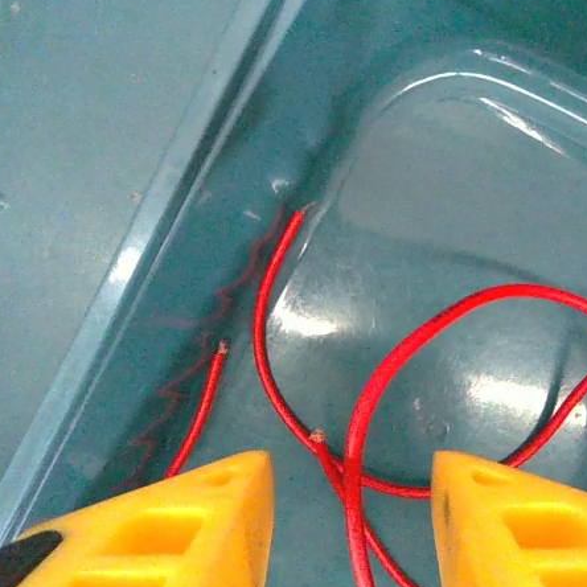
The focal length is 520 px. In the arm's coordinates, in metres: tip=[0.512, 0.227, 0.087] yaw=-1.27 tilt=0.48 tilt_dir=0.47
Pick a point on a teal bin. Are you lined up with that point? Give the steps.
Teal bin: pixel (483, 123)
Spot straight below the gripper: (370, 400)
Offset right in the image: about 0.036 m
Offset up in the image: about 0.084 m
Image right, in the arm's axes = (cos(yaw), sin(yaw)) = (cos(-1.27), sin(-1.27)) = (0.296, -0.955)
Image up, in the arm's axes = (-sin(yaw), cos(yaw)) = (0.955, 0.296)
Move = offset right * image right + offset up * image up = 0.036 * (0.296, -0.955) + 0.084 * (0.955, 0.296) = (0.091, -0.010) m
New position = tip + move = (0.512, 0.227) + (0.091, -0.010) = (0.603, 0.217) m
Length of the move = sqrt(0.091^2 + (-0.010)^2) = 0.092 m
Lined up (within 0.02 m)? 0.092 >= 0.02, so no
